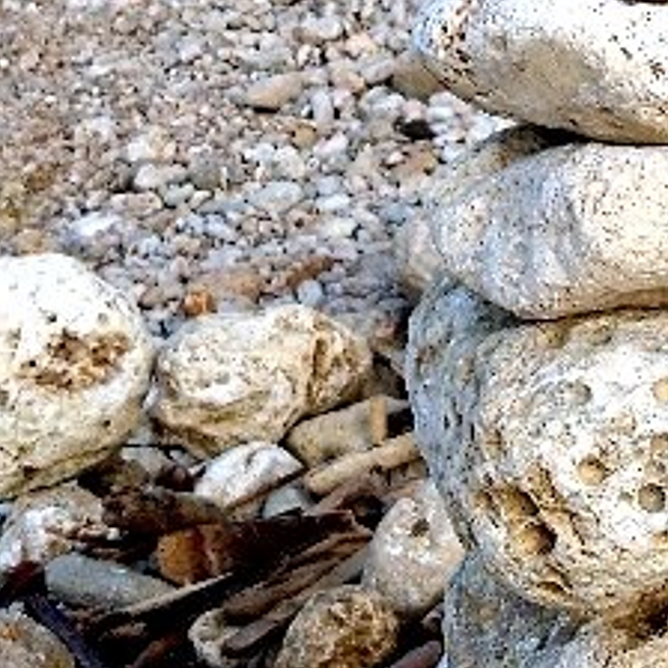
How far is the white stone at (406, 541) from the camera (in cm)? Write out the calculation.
Edge pixels: (429, 483), (373, 594)
Actual size ≈ 29.7 cm
Size in the image = √((429 − 373)² + (594 − 483)²) = 124 px
Focal length ≈ 1760 px
Depth = focal length × actual size ÷ size in the image = 1760 × 29.7 ÷ 124 = 421.5 cm
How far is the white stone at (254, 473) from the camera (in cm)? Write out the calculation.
Edge pixels: (198, 500), (291, 454)
Actual size ≈ 30.1 cm
Size in the image = √((291 − 198)² + (500 − 454)²) = 104 px
Depth = focal length × actual size ÷ size in the image = 1760 × 30.1 ÷ 104 = 509.4 cm
